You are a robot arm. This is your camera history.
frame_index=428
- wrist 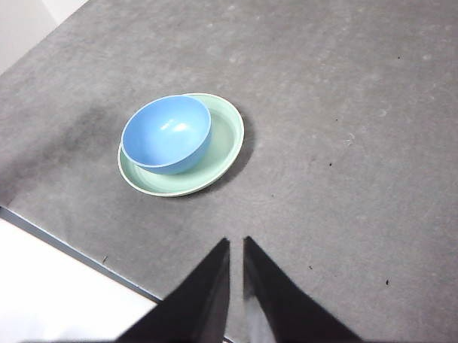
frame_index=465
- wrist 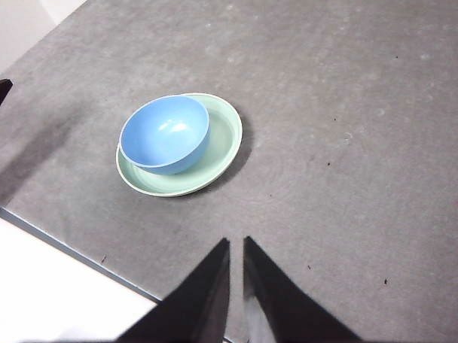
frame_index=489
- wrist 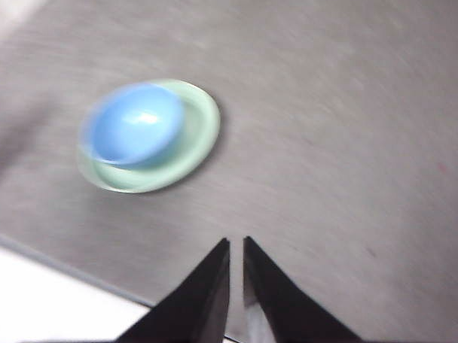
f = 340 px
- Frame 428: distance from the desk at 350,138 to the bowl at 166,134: 11 in
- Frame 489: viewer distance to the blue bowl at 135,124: 20 in
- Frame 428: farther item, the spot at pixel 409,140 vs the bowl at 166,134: The bowl at 166,134
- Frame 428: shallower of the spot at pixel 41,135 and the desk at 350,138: The desk at 350,138
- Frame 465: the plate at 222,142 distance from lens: 20 in
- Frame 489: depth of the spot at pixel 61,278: 17 in
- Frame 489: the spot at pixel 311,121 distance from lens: 18 in
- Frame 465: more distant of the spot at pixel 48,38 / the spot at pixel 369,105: The spot at pixel 48,38
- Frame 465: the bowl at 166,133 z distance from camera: 21 in
